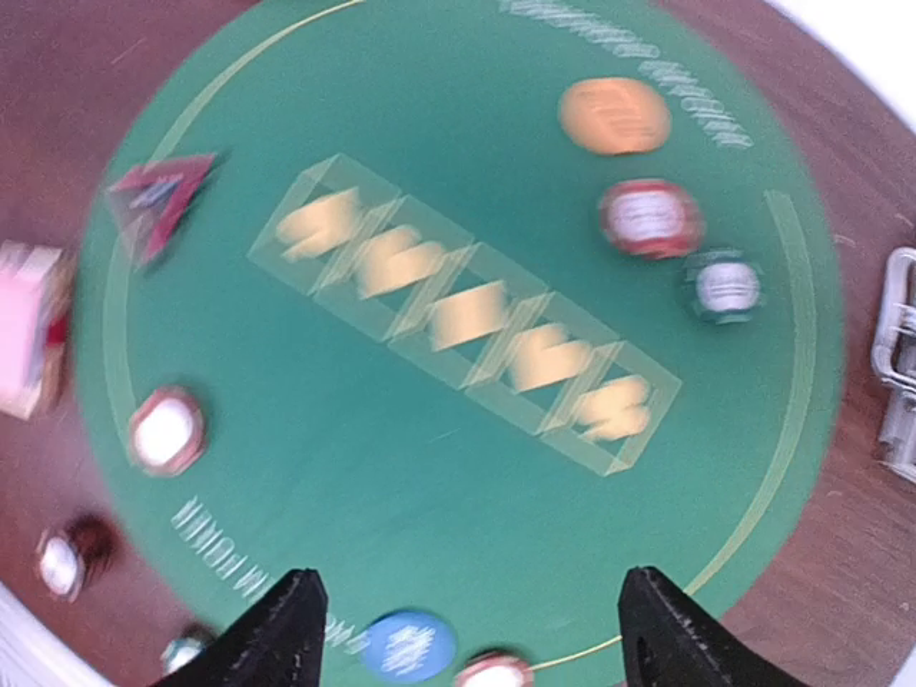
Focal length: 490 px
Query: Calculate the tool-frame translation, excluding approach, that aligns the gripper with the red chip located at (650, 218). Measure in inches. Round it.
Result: The sideways and vertical offset from the gripper's axis to the red chip located at (650, 218) is 4 inches right and 2 inches up.
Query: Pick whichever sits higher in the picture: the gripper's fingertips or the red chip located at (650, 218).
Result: In the picture, the red chip located at (650, 218) appears higher than the gripper's fingertips.
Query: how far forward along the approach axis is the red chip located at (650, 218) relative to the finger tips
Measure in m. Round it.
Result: Approx. 0.18 metres.
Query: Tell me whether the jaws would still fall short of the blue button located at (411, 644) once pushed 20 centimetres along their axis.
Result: No
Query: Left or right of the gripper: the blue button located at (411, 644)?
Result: Looks like left.
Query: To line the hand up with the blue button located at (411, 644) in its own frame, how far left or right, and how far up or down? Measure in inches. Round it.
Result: Move the gripper 1 inch left and 6 inches down.
